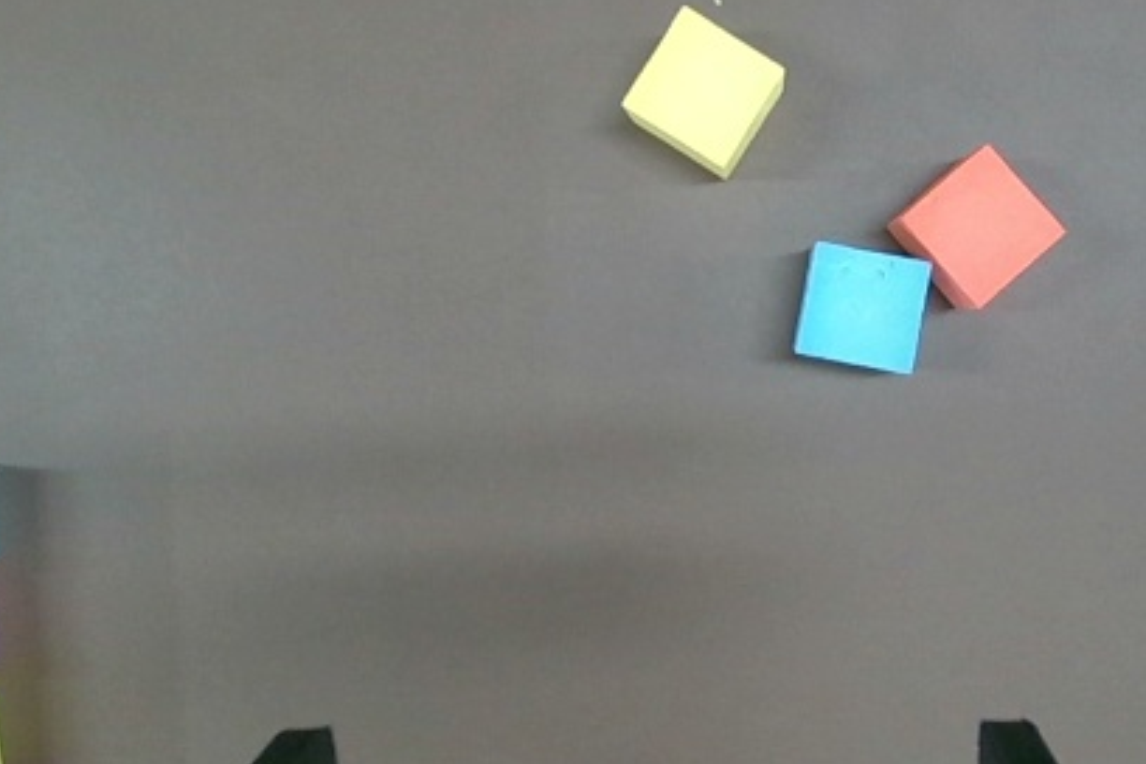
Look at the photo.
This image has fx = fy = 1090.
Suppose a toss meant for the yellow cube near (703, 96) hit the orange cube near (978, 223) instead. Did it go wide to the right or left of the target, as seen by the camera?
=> Right.
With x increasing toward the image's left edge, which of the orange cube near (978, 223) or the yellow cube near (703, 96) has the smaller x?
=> The orange cube.
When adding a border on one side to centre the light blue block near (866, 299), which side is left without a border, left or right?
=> Left.
